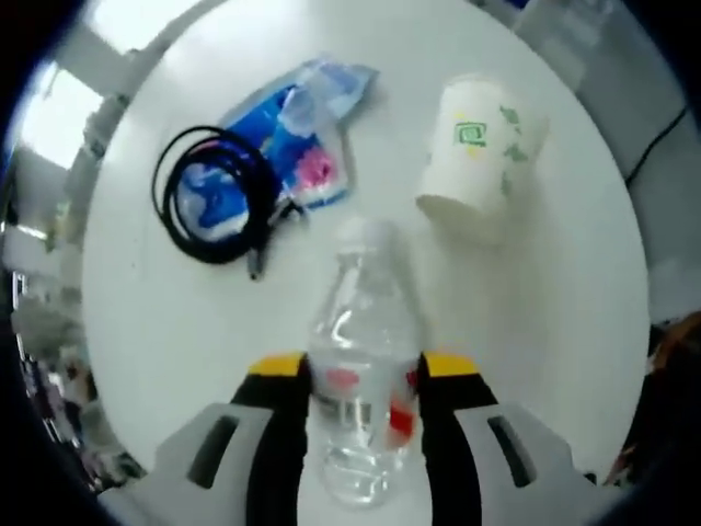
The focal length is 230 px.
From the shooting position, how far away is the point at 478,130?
9.1 cm

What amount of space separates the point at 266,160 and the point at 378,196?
0.083 metres

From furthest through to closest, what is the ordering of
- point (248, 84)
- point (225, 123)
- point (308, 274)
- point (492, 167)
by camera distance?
point (248, 84) → point (225, 123) → point (308, 274) → point (492, 167)

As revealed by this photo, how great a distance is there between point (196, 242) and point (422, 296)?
17.0 cm

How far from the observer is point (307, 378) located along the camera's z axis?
0.094m

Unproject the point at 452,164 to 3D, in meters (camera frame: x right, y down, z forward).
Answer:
(0.043, -0.043, 0.096)

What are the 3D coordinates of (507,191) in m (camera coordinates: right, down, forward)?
(0.069, -0.031, 0.090)

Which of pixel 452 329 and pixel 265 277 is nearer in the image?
pixel 452 329

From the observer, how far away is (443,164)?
0.327 feet

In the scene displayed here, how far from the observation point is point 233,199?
0.505ft

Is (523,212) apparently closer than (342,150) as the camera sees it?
Yes

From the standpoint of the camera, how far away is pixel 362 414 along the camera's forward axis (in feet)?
0.280

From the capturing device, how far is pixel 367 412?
3.36 inches

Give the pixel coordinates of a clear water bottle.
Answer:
[362,373]

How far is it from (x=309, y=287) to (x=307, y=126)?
10.7 centimetres

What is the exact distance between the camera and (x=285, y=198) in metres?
0.151

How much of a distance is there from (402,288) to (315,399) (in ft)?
0.269

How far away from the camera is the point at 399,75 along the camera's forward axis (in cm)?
17.0
